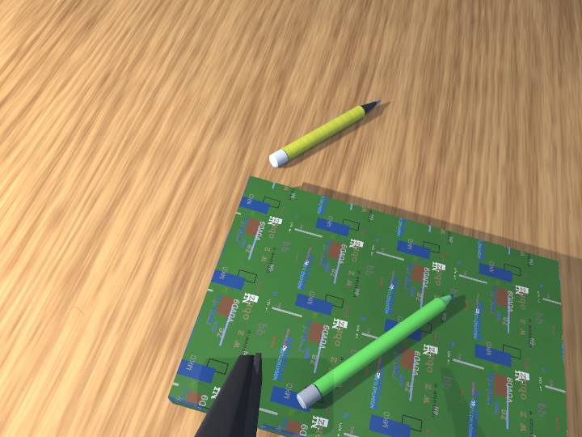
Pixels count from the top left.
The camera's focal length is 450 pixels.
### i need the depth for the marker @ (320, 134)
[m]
0.372 m

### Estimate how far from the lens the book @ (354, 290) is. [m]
0.293 m

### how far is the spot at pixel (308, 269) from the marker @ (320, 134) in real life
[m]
0.127 m

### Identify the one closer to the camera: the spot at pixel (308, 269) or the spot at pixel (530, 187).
the spot at pixel (308, 269)

